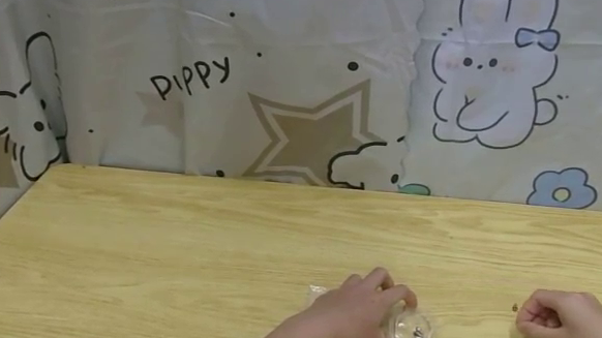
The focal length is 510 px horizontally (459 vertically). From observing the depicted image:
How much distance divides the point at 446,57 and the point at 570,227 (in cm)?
31.6

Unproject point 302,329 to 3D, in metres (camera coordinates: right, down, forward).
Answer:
(0.002, 0.155, 0.454)

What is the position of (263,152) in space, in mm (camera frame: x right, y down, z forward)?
(-54, -27, 728)

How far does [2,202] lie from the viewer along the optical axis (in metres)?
0.691

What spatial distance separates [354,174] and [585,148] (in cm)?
31.4

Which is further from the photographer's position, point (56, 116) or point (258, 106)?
point (56, 116)

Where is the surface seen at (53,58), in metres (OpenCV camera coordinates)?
(-0.347, -0.174, 0.716)

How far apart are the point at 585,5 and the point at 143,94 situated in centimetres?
58.1

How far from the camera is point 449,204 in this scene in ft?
2.384

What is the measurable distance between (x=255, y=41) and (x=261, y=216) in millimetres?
256

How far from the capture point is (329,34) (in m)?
0.606

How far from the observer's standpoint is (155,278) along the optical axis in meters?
0.608

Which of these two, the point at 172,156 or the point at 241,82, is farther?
the point at 172,156

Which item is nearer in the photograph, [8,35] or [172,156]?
[8,35]

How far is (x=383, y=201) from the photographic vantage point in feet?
2.383

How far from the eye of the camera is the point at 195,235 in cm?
66.2

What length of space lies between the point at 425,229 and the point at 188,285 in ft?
1.022

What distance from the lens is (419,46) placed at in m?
0.613

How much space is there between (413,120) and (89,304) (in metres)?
0.460

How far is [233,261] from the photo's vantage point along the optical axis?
62.9cm

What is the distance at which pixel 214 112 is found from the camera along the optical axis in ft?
2.294
